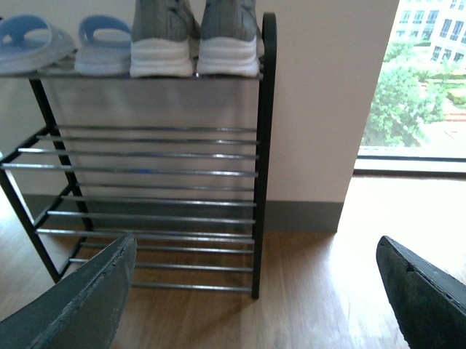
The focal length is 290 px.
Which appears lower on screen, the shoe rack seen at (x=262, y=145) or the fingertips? In the picture, the fingertips appear lower than the shoe rack seen at (x=262, y=145).
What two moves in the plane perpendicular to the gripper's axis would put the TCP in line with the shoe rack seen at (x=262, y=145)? The gripper should go 3.9 cm to the right and 12.5 cm down.
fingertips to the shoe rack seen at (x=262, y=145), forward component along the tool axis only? 36.8 cm or so.
